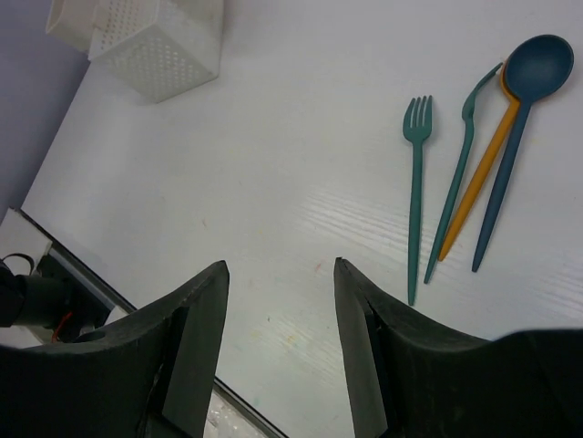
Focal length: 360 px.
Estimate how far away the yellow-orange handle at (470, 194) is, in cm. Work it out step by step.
True span ≈ 13.2 cm
Edges: (439, 260), (516, 101)
Apparent span = √((516 − 439)² + (260 − 101)²) = 177 px
Distance = focal length × true span ÷ apparent span = 360 × 13.2 ÷ 177 = 26.8 cm
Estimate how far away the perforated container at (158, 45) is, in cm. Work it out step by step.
True span ≈ 15.9 cm
Edges: (89, 51), (219, 51)
Apparent span = 219 − 89 = 130 px
Distance = focal length × true span ÷ apparent span = 360 × 15.9 ÷ 130 = 44.0 cm
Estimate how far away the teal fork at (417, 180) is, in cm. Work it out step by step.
True span ≈ 14.9 cm
Edges: (417, 98), (417, 273)
Apparent span = 273 − 98 = 175 px
Distance = focal length × true span ÷ apparent span = 360 × 14.9 ÷ 175 = 30.7 cm
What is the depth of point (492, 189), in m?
0.26
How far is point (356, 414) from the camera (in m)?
0.10
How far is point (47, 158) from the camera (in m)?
0.64
